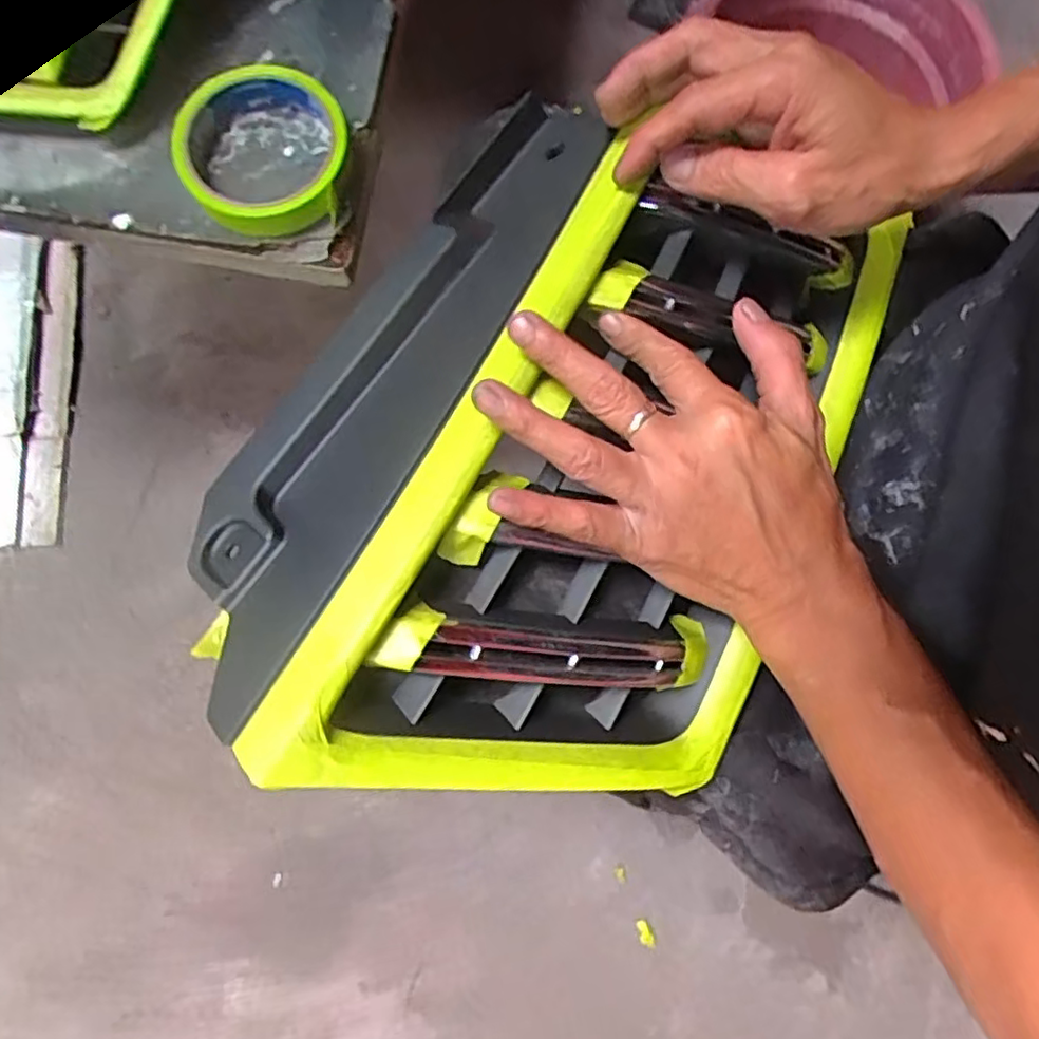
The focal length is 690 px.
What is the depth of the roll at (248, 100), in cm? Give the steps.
Opposite edges: (169, 148), (350, 148)
Real span ≈ 9.9 cm
Span in pixels = 350 - 169 = 181 px
Distance = focal length * real span / span in pixels = 690 * 9.9 / 181 = 37.7 cm
